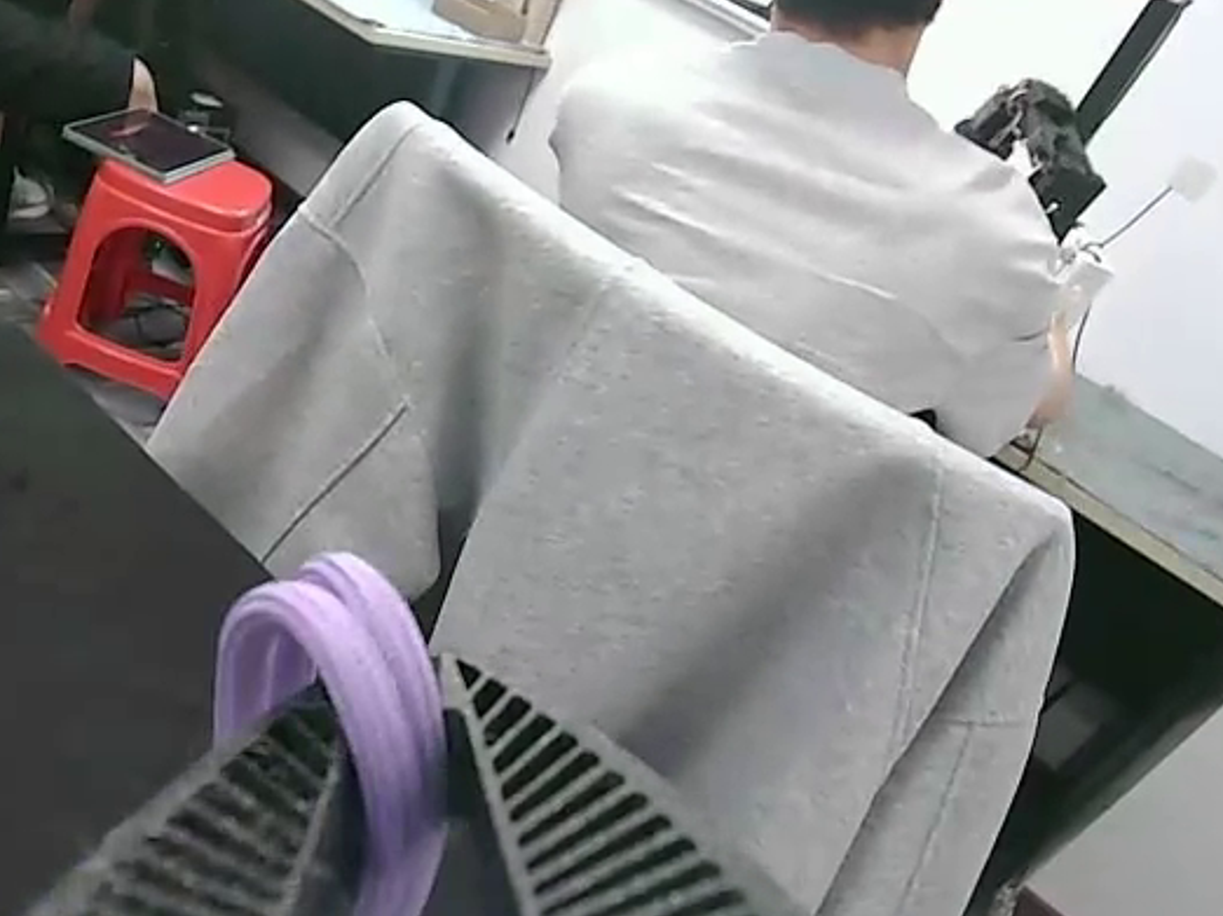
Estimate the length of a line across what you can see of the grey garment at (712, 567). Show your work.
Physical size: about 53.7 cm
Opposite edges: (260, 267), (1019, 771)
Size in pixels = sqrt((1019 - 260)^2 + (771 - 267)^2) = 911 px
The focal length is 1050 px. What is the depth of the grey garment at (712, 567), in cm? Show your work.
Depth = focal length * physical size / size in pixels = 1050 * 53.7 / 911 = 61.9 cm
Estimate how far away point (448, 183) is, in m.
0.62
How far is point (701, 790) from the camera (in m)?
0.62
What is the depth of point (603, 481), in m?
0.59
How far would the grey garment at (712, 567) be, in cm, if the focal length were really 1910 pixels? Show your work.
Depth = focal length * physical size / size in pixels = 1910 * 53.7 / 911 = 112.6 cm
